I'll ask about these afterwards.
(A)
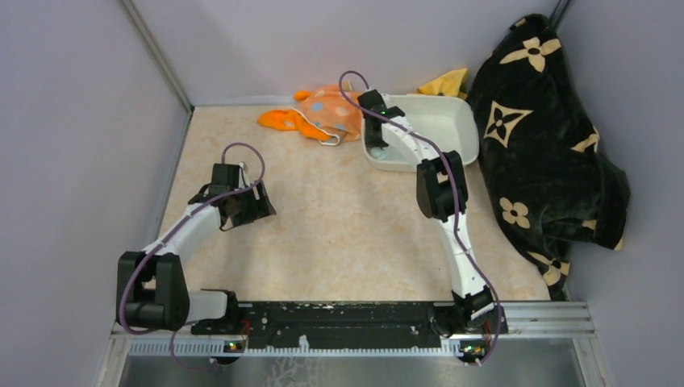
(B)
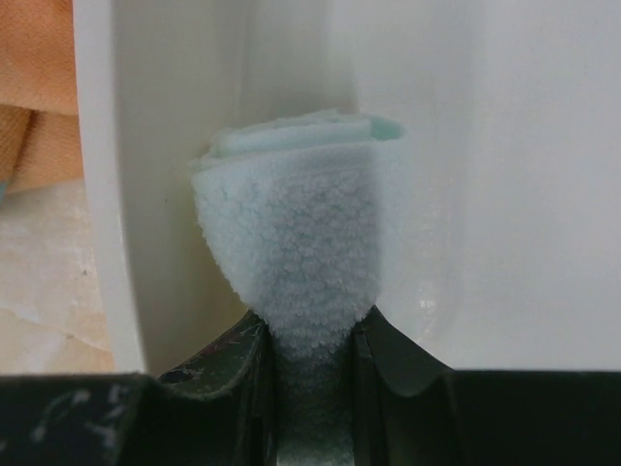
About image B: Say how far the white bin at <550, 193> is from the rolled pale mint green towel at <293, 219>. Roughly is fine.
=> approximately 120 mm
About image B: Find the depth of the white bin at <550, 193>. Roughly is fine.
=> approximately 163 mm
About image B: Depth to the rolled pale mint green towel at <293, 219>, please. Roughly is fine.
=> approximately 99 mm
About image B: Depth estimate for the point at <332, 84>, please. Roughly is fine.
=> approximately 152 mm
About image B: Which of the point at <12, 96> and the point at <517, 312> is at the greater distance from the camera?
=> the point at <517, 312>
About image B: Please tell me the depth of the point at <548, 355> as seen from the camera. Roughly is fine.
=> approximately 180 mm
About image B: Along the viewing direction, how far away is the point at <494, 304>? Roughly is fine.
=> approximately 174 mm
